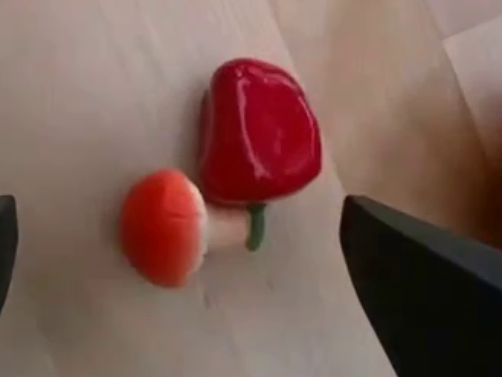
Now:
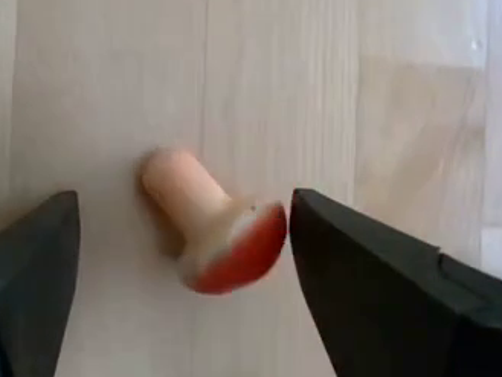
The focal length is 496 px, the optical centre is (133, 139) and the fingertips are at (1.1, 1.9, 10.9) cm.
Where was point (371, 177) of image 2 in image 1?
[304, 41]
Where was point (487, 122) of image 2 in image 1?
out of view
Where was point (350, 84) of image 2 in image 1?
out of view
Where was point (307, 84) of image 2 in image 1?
out of view
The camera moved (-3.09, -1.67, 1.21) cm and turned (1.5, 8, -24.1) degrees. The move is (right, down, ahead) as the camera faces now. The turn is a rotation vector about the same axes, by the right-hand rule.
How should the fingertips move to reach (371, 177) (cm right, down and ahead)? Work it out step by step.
Same point in image 1: (304, 41)
Lens distortion: small
With the camera's turn undone = (304, 41) rotated by (-1.5, -8, 24.1) degrees = (252, 119)
Parallax in x = 252 - 371 = -119 px
Pixels from centre = 252 - 133 = 119 px
Depth = (focal length · move right - pixels from centre · move ahead) / parallax = (496 · (-3.09) - 119 · 1.21) / (-119) = (-1532.64 - 143.99) / (-119) = -1676.63 / (-119) = 14.1 cm
Right of the camera = (x - centre x) · depth / focal length = (371 - 133) · 14.1 / 496 = 6.8 cm
Down from the camera = (y - centre y) · depth / focal length = (177 - 139) · 14.1 / 496 = 1.1 cm
Offset = (right, down, depth) - fingertips = (6.8, 1.1, 14.1) - (1.1, 1.9, 10.9) = (5.7, -0.8, 3.2) cm
Between the fingers? no
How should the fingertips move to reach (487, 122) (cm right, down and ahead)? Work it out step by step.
Same point in image 1: out of view, so can't triangulate
Depth by eye ≈ 15.3 cm
Right of the camera ≈ 11.1 cm
Down from the camera ≈ -0.5 cm
Offset = (right, down, depth) - fingertips = (11.1, -0.5, 15.3) - (1.1, 1.9, 10.9) = (10.0, -2.4, 4.4) cm
Between the fingers? no
